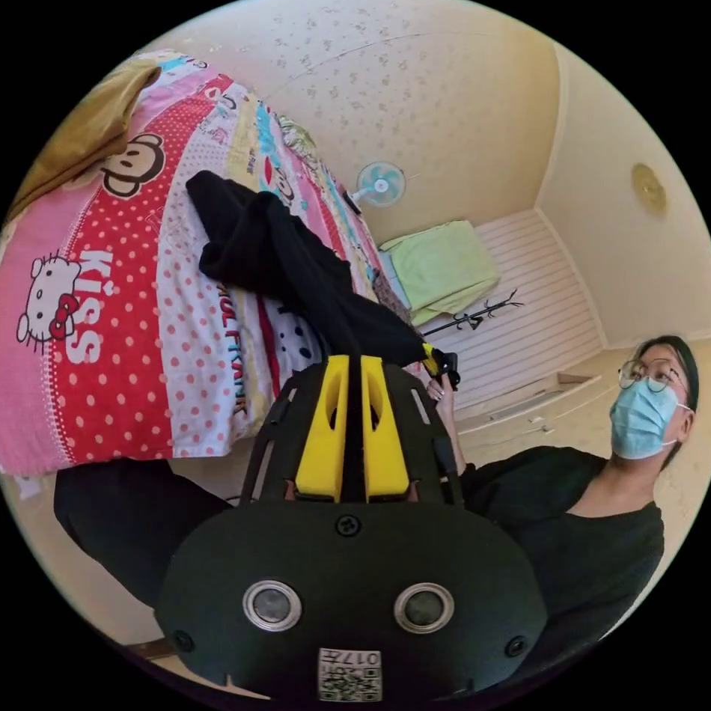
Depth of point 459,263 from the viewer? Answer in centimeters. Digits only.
202.0

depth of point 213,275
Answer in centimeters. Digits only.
19.5

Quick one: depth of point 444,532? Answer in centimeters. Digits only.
4.1

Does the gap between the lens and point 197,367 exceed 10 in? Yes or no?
No

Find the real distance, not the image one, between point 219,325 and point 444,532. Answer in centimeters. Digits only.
24.1

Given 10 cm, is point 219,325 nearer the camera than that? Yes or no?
No

